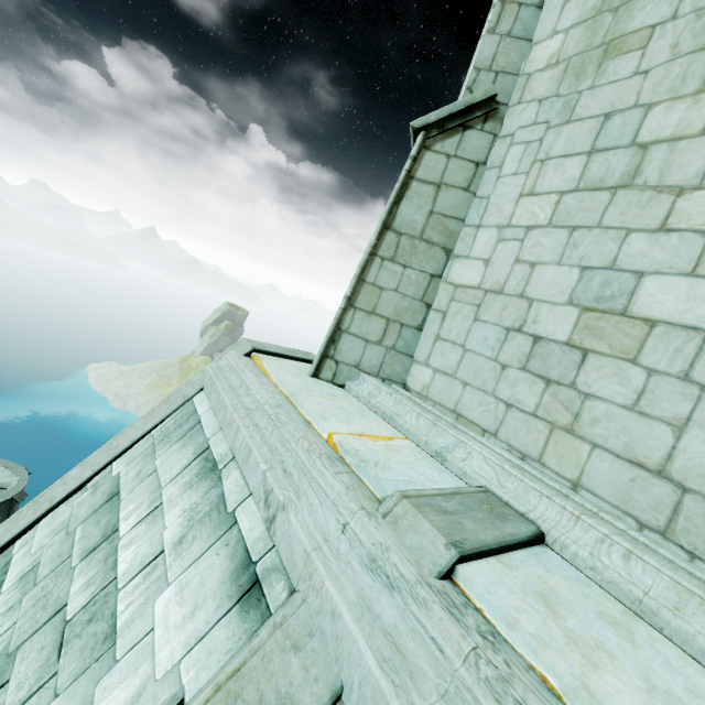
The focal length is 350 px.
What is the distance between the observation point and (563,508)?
2.54 m

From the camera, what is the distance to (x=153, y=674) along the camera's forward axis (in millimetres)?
2262

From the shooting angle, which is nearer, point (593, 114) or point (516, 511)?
point (516, 511)

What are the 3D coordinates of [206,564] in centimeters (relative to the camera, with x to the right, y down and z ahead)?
(-112, 162, 270)

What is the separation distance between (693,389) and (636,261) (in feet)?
3.52

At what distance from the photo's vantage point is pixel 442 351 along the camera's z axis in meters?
4.25

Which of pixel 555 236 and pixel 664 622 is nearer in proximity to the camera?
pixel 664 622

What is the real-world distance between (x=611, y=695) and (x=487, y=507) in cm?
119

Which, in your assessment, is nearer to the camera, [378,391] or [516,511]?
[516,511]

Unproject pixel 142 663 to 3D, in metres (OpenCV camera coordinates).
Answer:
(-1.40, 2.08, 2.35)

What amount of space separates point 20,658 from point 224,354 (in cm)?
362

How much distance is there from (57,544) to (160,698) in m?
2.64

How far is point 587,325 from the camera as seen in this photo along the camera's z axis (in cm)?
303

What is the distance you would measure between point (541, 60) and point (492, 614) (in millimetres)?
5267

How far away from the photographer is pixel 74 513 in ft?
13.5

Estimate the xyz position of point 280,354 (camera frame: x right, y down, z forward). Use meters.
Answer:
(-1.10, 0.03, 5.36)

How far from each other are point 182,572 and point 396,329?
335 cm

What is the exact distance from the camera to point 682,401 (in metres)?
2.46

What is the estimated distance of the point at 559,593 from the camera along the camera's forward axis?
201 centimetres

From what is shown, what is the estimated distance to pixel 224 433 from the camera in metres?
3.87

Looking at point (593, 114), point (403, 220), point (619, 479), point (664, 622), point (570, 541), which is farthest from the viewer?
point (403, 220)

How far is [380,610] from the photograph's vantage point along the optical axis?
1.84 metres

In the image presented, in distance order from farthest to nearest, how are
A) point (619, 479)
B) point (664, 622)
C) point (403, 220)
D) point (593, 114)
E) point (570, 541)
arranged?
point (403, 220) > point (593, 114) > point (619, 479) > point (570, 541) > point (664, 622)
